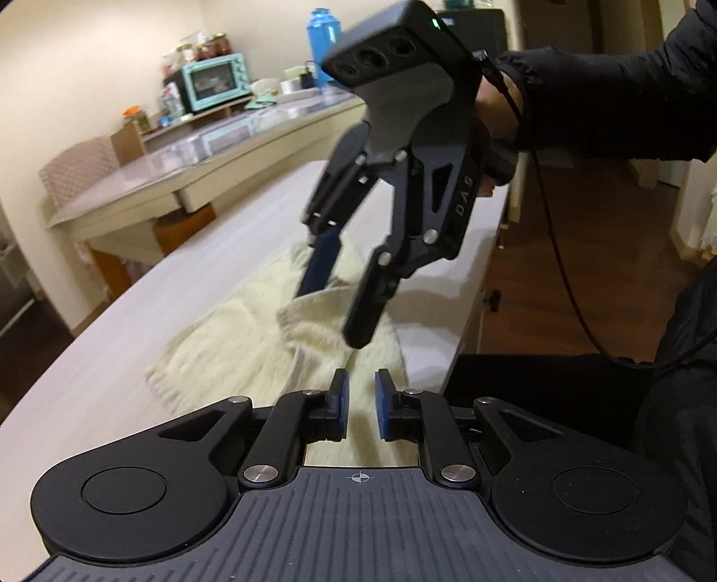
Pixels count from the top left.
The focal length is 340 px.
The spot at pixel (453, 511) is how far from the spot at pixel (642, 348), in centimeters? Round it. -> Straight line: 124 centimeters.
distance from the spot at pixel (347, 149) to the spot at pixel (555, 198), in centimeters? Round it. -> The distance is about 194 centimeters.
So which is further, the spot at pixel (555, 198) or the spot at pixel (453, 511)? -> The spot at pixel (555, 198) is further away.
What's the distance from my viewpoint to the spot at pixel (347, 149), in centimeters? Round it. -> Approximately 23 centimeters.
